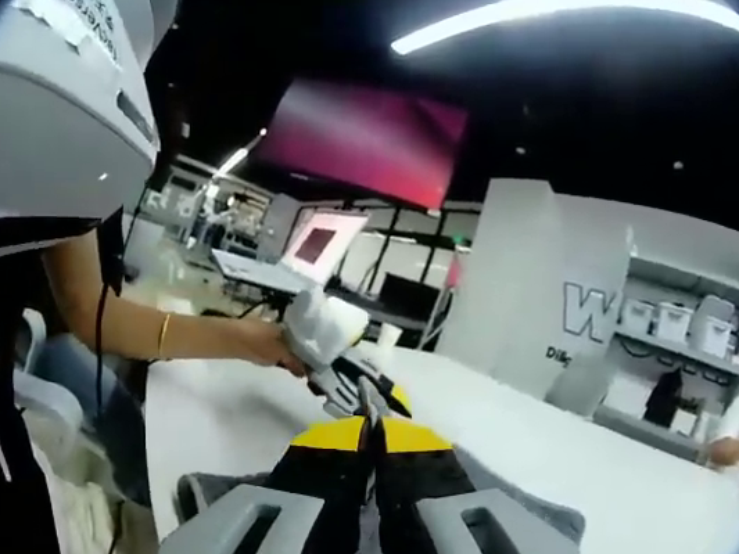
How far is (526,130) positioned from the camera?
229.1cm

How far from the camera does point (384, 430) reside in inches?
3.81

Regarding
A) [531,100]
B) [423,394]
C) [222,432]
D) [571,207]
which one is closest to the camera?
[222,432]

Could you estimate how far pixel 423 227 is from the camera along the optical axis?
4210mm

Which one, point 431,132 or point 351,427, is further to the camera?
point 431,132

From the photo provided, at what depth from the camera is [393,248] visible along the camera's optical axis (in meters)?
4.460

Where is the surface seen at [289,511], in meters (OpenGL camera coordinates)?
(-0.018, -0.054, -0.049)

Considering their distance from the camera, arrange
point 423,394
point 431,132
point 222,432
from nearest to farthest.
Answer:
1. point 222,432
2. point 423,394
3. point 431,132

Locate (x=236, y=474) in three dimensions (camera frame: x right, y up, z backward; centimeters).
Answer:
(-10.9, -16.3, -18.3)

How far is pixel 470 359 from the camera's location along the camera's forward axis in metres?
2.675

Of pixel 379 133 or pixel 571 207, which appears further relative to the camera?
pixel 571 207

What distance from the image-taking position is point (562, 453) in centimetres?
43.3

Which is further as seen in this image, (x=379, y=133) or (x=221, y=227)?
(x=221, y=227)

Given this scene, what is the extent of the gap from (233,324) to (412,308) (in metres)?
3.130

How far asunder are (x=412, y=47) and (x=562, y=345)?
8.788ft

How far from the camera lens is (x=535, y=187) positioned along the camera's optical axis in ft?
8.776

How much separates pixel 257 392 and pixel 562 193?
3180 mm

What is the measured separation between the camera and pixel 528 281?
251.1 centimetres

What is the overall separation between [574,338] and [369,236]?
140.68 inches

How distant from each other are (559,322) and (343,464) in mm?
2781

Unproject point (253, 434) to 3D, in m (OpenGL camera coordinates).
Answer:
(-0.120, -0.163, -0.255)

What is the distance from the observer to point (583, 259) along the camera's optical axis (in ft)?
7.257

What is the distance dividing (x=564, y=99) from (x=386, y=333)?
2.465 meters
